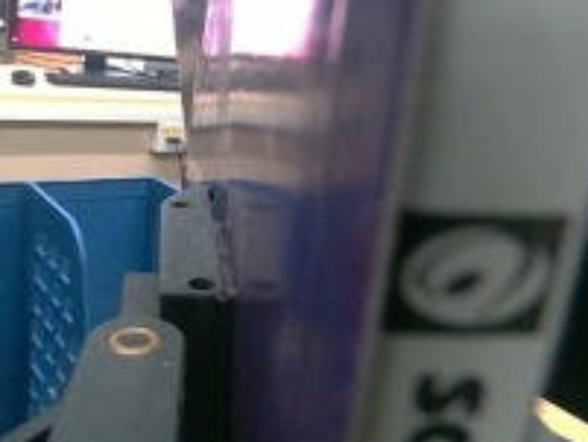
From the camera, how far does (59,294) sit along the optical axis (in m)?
0.309

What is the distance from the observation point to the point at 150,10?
197.3 cm

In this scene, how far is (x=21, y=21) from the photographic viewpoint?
1.759 meters

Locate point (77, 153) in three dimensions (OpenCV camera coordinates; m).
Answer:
(-0.573, -0.178, 1.608)

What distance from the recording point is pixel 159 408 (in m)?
0.065

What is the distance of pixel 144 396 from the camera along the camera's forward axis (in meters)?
0.066

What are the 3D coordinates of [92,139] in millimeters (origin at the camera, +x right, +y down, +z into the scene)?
(-537, -218, 1623)

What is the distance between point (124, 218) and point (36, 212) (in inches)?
2.72

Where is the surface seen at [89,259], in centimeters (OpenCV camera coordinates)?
(-12.8, 2.4, 38.2)

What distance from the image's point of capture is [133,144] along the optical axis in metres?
1.698

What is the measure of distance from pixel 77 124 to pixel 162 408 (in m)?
1.636

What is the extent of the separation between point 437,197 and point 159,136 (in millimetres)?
1749

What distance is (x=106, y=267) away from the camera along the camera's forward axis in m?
0.391

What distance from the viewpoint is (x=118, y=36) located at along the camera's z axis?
76.45 inches

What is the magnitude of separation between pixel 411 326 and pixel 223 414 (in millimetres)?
54

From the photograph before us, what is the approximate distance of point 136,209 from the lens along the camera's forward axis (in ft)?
1.285

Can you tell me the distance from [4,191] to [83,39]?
1717mm
